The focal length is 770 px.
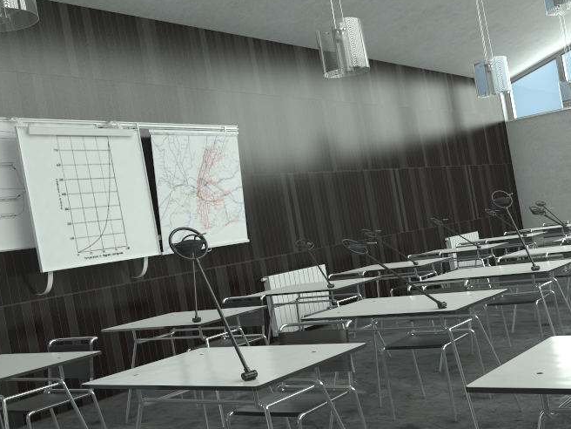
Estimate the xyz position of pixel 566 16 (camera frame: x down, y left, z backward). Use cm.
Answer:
(-304, -432, -1201)

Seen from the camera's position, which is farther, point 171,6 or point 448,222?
point 448,222

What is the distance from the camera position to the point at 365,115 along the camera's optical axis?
33.3ft

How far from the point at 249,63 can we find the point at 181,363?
18.6 feet

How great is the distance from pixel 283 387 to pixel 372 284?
6215 millimetres

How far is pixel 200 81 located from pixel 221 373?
528 cm

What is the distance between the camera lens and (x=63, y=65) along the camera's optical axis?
635 centimetres

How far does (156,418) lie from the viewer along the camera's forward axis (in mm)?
5174

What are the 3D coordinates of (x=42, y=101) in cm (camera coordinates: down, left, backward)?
(-89, 192, -612)

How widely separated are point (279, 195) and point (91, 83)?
2.58 meters

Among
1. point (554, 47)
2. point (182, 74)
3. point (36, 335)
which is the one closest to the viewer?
point (36, 335)

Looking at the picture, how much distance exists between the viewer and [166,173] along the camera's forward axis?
6.89 m

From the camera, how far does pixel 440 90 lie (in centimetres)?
1215

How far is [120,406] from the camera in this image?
227 inches

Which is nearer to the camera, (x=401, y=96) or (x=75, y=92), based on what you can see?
(x=75, y=92)

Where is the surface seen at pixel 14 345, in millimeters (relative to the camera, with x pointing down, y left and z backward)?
(953, 1972, -5573)

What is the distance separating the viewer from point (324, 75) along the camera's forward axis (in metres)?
5.93

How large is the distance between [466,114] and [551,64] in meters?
2.26

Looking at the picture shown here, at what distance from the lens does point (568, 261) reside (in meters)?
5.26

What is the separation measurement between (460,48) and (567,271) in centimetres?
547

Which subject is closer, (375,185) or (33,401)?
(33,401)

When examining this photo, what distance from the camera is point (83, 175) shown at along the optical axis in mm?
6027

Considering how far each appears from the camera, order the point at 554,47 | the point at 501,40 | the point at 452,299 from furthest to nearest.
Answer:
the point at 554,47 > the point at 501,40 > the point at 452,299
